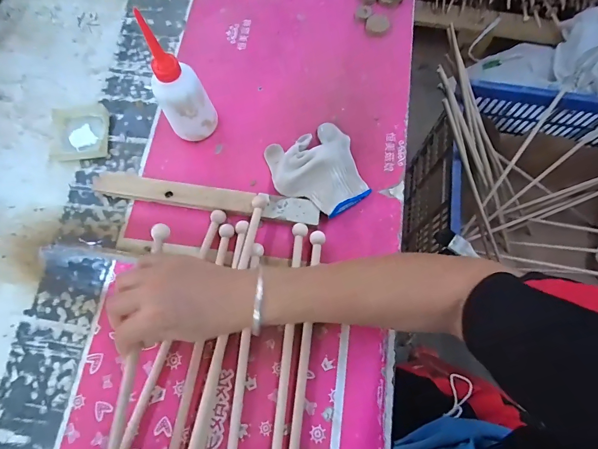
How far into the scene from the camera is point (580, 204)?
3.339ft

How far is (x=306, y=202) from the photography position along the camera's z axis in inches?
17.05

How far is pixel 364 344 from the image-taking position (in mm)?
395

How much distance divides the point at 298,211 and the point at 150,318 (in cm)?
21.1

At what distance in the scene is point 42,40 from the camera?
526 mm

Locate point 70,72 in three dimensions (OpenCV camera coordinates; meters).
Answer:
(-0.339, -0.225, 0.509)

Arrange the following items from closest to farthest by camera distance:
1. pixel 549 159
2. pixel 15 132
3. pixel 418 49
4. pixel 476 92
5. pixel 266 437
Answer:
1. pixel 266 437
2. pixel 15 132
3. pixel 476 92
4. pixel 549 159
5. pixel 418 49

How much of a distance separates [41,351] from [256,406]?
25.8 centimetres

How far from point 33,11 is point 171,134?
32.6cm

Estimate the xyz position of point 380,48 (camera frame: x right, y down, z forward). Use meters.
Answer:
(0.121, -0.261, 0.509)

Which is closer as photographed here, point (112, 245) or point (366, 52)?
point (112, 245)

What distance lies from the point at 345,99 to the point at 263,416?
0.422m

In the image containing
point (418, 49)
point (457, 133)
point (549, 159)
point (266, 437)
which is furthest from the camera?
point (418, 49)

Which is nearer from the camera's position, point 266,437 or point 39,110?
point 266,437

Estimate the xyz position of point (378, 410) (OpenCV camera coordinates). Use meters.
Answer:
(0.087, 0.204, 0.374)

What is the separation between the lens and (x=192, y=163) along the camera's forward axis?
46.9cm

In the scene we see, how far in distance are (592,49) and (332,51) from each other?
1037 mm

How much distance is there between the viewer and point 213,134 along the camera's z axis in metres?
0.481

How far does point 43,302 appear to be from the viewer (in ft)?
1.359

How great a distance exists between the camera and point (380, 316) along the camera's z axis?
12.62 inches

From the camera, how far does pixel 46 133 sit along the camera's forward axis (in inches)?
18.87

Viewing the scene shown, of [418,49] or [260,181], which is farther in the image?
[418,49]

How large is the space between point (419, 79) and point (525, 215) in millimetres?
671
